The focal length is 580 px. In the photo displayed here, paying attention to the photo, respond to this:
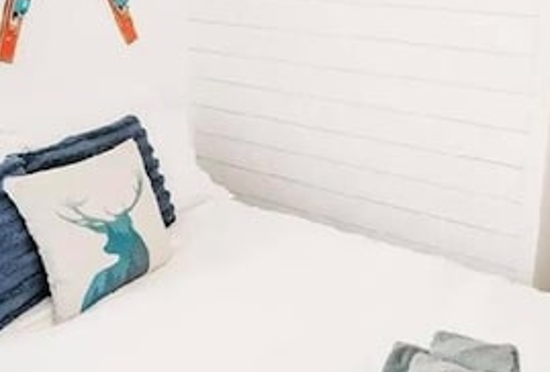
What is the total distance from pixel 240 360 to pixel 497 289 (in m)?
0.76

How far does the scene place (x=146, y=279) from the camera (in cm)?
187

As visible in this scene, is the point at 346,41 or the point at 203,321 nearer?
the point at 203,321

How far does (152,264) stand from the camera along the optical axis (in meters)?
1.87

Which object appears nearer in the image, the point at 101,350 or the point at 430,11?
the point at 101,350

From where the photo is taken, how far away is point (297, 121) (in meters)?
2.45

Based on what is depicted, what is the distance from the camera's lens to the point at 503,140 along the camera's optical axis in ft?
6.25

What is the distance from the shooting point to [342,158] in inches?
93.0

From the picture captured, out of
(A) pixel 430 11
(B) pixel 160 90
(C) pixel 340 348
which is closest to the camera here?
(C) pixel 340 348

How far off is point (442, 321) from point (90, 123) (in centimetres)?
135

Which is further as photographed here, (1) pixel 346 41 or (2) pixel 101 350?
(1) pixel 346 41

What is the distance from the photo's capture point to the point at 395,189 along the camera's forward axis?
2248 mm

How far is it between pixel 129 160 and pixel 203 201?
1.58 feet

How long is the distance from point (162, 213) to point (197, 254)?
195 mm

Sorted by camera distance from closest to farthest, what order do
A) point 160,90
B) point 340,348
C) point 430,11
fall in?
point 340,348 < point 430,11 < point 160,90

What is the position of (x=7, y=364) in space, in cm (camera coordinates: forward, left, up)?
(155, 58, -39)

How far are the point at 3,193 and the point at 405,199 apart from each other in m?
1.30

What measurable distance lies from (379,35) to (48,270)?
1271 millimetres

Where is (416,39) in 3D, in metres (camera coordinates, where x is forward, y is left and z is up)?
(1.99, -0.50, 0.52)

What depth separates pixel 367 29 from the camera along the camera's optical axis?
2.10 meters

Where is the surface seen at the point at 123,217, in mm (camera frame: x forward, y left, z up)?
(1807, 409, -78)

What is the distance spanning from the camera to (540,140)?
1.82 m

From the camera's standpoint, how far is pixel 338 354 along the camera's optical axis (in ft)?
4.88
